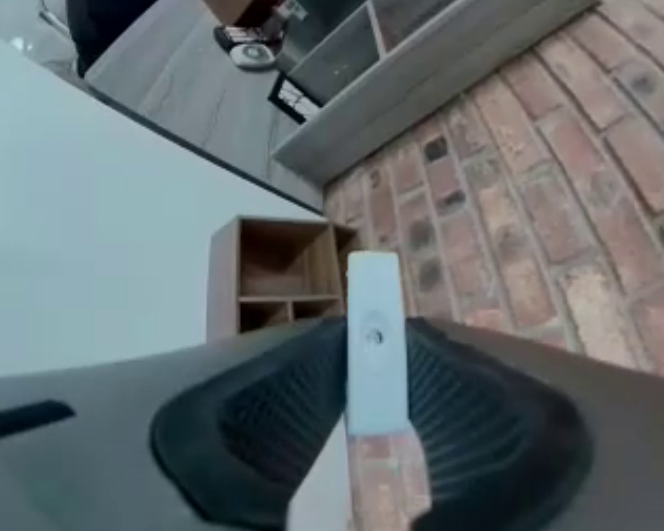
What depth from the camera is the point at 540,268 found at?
12.24 inches

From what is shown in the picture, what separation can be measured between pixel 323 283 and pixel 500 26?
42.8 cm

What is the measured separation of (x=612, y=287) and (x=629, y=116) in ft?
0.65

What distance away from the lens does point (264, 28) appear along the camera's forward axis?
25.34 inches

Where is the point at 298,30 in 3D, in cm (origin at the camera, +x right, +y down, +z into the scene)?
(-10.9, -61.6, 70.1)

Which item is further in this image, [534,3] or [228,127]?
[228,127]

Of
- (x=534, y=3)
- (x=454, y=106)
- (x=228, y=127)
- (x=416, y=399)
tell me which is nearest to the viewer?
(x=416, y=399)

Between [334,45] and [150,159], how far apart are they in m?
0.47

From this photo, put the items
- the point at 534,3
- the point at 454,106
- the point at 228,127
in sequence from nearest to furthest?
the point at 534,3 < the point at 454,106 < the point at 228,127

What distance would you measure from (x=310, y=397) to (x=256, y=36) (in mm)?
765

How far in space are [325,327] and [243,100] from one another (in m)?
0.58

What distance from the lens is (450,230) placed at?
41.1 centimetres

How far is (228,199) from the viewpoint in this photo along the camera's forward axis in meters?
0.45

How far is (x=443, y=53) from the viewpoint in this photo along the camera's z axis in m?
0.37

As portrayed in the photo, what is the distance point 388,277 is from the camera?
0.363 feet

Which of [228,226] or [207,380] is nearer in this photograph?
[207,380]

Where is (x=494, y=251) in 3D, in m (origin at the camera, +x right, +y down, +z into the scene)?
(0.192, -0.009, 0.357)

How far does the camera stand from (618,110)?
25.1 centimetres

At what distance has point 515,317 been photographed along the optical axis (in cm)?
32.4

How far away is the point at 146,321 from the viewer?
13.04 inches

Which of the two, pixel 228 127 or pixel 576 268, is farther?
pixel 228 127

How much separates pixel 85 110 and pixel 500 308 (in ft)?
1.80

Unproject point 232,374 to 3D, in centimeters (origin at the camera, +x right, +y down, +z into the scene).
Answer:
(-2.4, 2.7, 7.9)
